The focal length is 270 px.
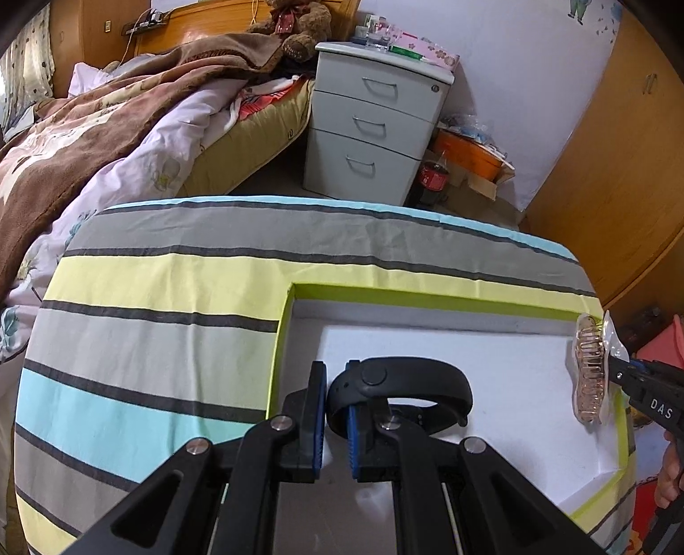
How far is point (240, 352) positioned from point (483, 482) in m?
0.126

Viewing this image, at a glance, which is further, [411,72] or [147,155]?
[411,72]

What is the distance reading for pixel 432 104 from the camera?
0.635 meters

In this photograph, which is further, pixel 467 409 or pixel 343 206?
pixel 343 206

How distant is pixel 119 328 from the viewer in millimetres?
125

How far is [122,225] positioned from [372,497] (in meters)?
0.260

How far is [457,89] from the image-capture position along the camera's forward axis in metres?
0.883

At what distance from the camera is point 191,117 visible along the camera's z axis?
0.403 m

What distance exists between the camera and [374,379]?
0.260 feet

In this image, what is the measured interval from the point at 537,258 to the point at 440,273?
14.6cm

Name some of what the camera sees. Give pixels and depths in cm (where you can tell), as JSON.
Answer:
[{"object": "black wristband", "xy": [401, 388], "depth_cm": 7.7}, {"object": "striped cloth-covered table", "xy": [160, 304], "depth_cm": 14.1}, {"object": "bed", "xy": [93, 121]}, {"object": "clip", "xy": [590, 370]}]

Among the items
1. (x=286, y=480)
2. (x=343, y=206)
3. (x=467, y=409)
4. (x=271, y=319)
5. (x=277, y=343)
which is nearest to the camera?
(x=286, y=480)

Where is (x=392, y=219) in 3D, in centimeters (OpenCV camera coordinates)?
(4.2, -4.8, 22.0)

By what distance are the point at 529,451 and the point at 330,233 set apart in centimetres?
21.0

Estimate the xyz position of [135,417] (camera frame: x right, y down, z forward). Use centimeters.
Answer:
(-10.9, 7.2, 9.9)

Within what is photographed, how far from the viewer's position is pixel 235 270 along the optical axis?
16.5 centimetres

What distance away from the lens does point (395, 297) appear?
141 millimetres

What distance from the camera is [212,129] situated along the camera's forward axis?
0.494 m
